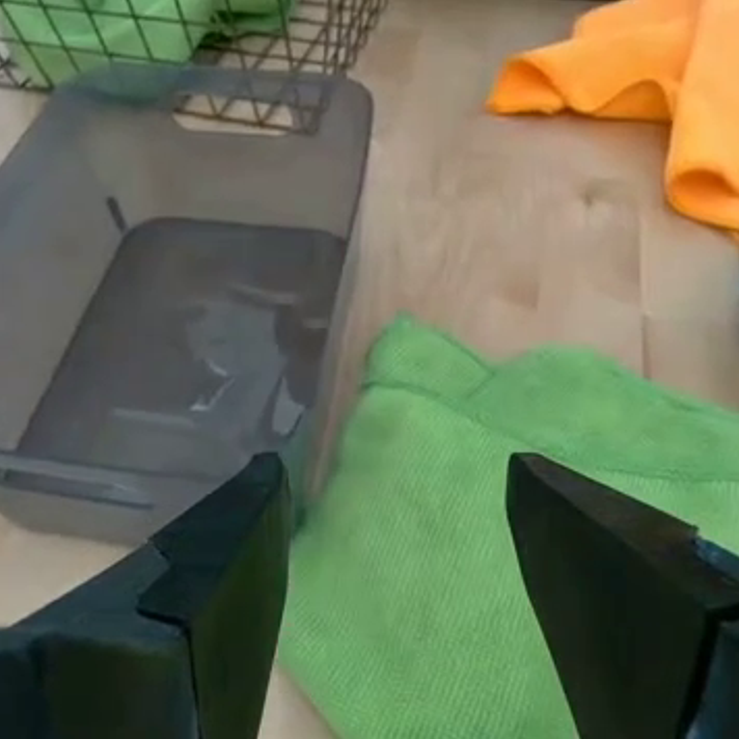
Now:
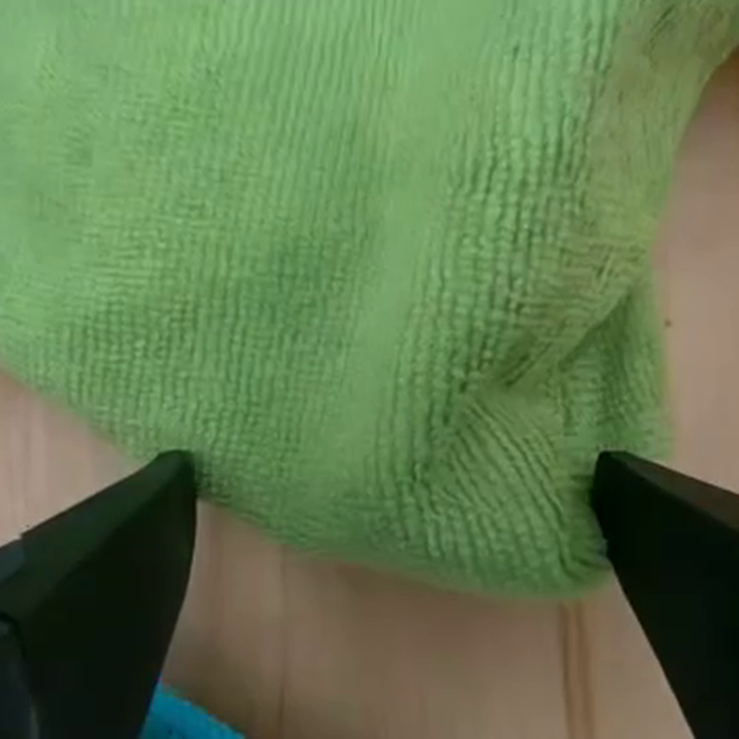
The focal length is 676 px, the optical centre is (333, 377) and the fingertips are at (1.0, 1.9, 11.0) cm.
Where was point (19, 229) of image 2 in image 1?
[373, 660]
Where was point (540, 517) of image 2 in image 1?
out of view
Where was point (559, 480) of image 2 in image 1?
out of view
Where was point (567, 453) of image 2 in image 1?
out of view
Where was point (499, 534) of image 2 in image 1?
out of view
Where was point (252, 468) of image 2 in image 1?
out of view
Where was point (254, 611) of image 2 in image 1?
out of view
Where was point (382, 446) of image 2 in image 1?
out of view
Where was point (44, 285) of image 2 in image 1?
[381, 699]
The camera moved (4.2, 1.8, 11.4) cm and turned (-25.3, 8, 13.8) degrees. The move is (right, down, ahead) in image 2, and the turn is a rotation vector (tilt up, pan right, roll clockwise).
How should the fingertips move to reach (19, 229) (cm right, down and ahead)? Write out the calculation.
Match in image 1: (373, 660)
Lens distortion: small
Without the rotation = (373, 660) rotated by (25.3, -8, -13.8) degrees = (305, 343)
Parallax in x = 305 − 19 = 286 px
Pixels from centre = 305 − 333 = -28 px
Depth = (focal length × move right − pixels from centre × move ahead) ÷ parallax = (676 × 4.2 − (-28) × 11.4) ÷ 286 = (2839.2 − (-319.2)) ÷ 286 = 3158.4 ÷ 286 = 11.0 cm
Right of the camera = (x − centre x) × depth ÷ focal length = (19 − 333) × 11.0 ÷ 676 = -5.1 cm
Down from the camera = (y − centre y) × depth ÷ focal length = (229 − 377) × 11.0 ÷ 676 = -2.4 cm
From the fingertips = (right, down, depth) − fingertips = (-5.1, -2.4, 11.0) − (1.0, 1.9, 11.0) = (-6.1, -4.3, 0.0) cm
Between the fingers? no
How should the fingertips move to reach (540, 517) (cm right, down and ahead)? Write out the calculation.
Match in image 1: out of view, so can't triangulate
Depth ≈ 10.0 cm
Right of the camera = (x − centre x) × depth ÷ focal length = (540 − 333) × 10.0 ÷ 676 = 3.1 cm
Down from the camera = (y − centre y) × depth ÷ focal length = (517 − 377) × 10.0 ÷ 676 = 2.1 cm
From the fingertips = (right, down, depth) − fingertips = (3.1, 2.1, 10.0) − (1.0, 1.9, 11.0) = (2.1, 0.2, -1.0) cm
Between the fingers? maybe
